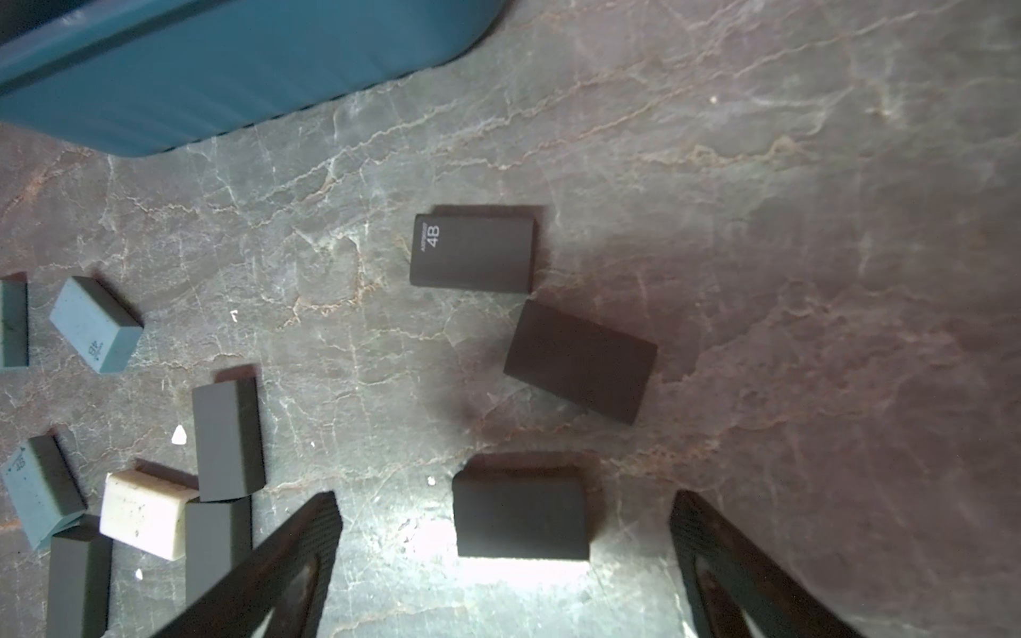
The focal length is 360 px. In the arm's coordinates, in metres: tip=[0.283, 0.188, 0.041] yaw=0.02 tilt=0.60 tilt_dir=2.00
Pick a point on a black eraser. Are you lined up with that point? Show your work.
Black eraser: pixel (519, 513)
Where the gripper would land, going straight down: (525, 484)
Gap right in the picture ≈ -0.001 m
Gap up in the picture ≈ -0.009 m
Picture right, in the arm's axes = (cos(yaw), sin(yaw)) = (cos(0.02), sin(0.02)) = (1.000, 0.020)
Picture up, in the arm's axes = (-sin(yaw), cos(yaw)) = (-0.020, 1.000)
Move = gap right × picture right + gap up × picture up = -0.001 × (1.000, 0.020) + (-0.009) × (-0.020, 1.000) = (-0.001, -0.009) m
Goal = tip + move = (0.283, 0.188) + (-0.001, -0.009) = (0.282, 0.179) m
Distance to move = √((-0.001)² + (-0.009)²) = 0.009 m
Lined up (within 0.02 m)? 0.009 < 0.02, so yes
